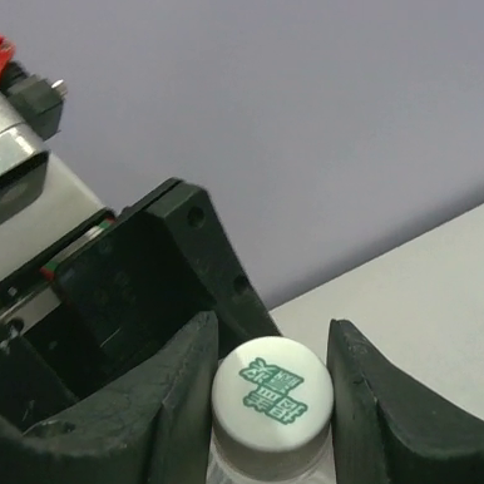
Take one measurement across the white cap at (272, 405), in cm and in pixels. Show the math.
Real span ≈ 3.3 cm
Endpoints: (272, 337), (272, 479)
Span in the image = 479 - 337 = 142 px
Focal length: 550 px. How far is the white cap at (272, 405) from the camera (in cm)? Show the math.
Distance = focal length * real span / span in the image = 550 * 3.3 / 142 = 12.8 cm
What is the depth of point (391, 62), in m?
0.642
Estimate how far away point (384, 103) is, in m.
0.675
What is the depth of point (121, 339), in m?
0.201
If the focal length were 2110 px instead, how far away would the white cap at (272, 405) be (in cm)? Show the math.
Distance = focal length * real span / span in the image = 2110 * 3.3 / 142 = 49.0 cm
